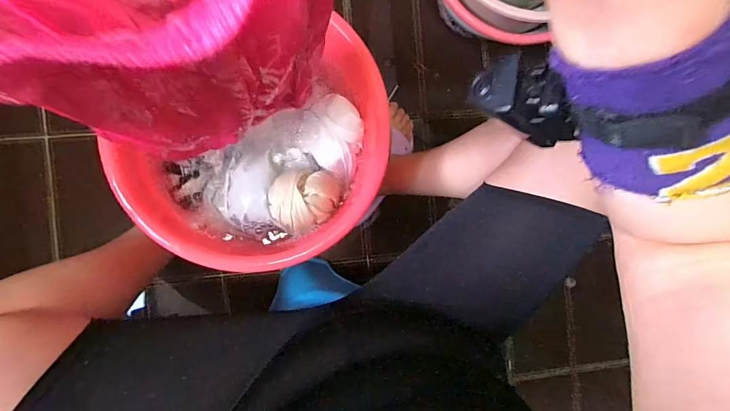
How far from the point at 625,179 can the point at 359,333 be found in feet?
1.32

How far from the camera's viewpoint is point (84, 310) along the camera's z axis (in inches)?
20.34

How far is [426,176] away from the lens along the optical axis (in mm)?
640

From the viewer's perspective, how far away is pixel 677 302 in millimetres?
218

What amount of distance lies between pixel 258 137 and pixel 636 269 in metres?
0.48

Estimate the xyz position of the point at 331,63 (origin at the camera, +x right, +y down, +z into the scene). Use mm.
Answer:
(-48, -205, 556)

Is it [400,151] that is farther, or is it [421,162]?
[400,151]

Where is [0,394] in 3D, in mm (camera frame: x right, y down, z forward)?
(-395, 205, 418)

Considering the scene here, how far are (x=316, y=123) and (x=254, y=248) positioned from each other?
20.3 cm

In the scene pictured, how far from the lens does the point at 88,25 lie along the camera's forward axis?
0.829 feet

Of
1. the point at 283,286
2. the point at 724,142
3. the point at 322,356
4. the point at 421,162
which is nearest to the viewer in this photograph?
the point at 724,142

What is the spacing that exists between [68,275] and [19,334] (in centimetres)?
8.2

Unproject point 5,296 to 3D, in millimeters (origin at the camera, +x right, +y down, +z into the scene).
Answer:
(-403, 102, 434)

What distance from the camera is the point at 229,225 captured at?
1.801 ft

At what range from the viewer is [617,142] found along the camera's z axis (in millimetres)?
188

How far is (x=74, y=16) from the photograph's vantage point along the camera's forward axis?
24.3 centimetres

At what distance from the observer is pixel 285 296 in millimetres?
661

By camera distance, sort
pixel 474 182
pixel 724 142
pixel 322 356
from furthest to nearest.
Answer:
pixel 474 182 > pixel 322 356 > pixel 724 142

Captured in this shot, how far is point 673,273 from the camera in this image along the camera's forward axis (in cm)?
22.6

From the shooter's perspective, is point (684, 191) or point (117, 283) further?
point (117, 283)

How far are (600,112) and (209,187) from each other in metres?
0.50

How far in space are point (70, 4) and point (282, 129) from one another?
34.7 cm
